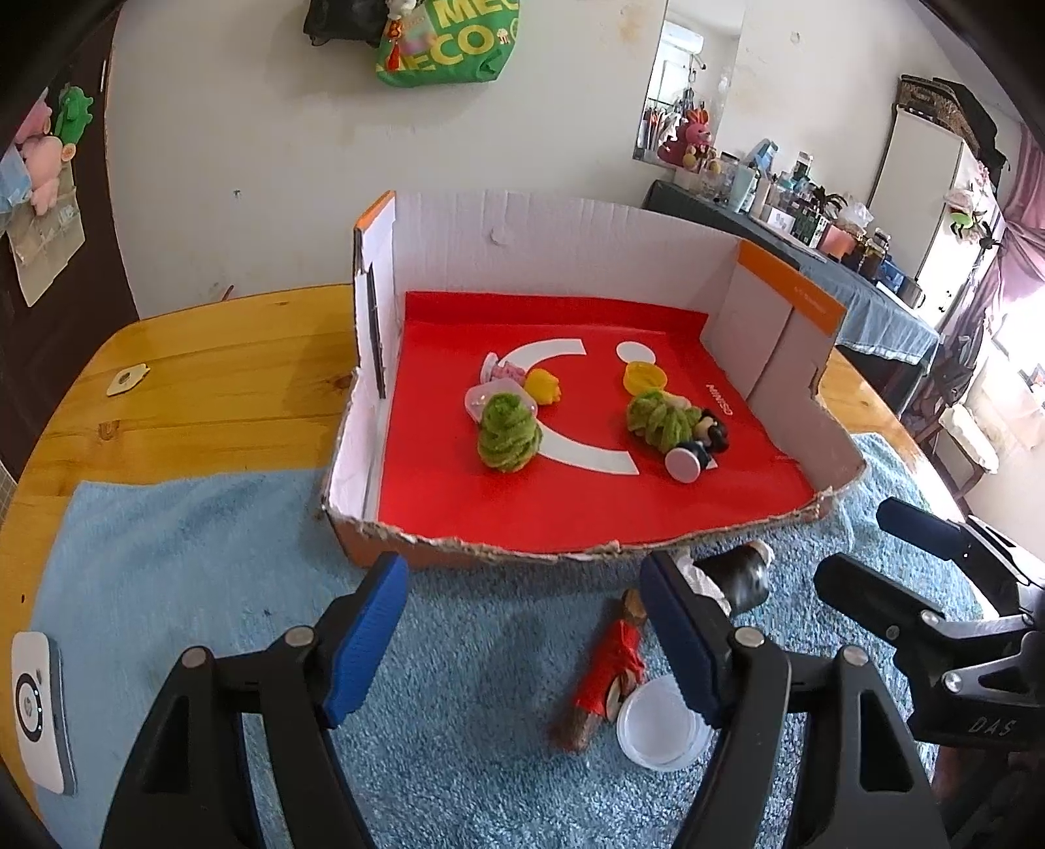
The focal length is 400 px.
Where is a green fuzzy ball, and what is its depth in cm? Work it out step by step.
Pixel: (509, 434)
Edges: (499, 470), (520, 398)
Span in pixels = sqrt((520 - 499)^2 + (470 - 398)^2) = 75 px
Actual span: about 3.6 cm
Depth = focal length * actual span / span in pixels = 400 * 3.6 / 75 = 19.2 cm
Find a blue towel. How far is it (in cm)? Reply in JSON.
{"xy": [448, 759], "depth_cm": 11.4}
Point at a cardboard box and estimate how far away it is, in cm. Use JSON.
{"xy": [771, 328], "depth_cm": 25.1}
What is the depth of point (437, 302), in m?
0.28
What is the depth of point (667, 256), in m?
0.28
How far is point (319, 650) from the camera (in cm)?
6.9
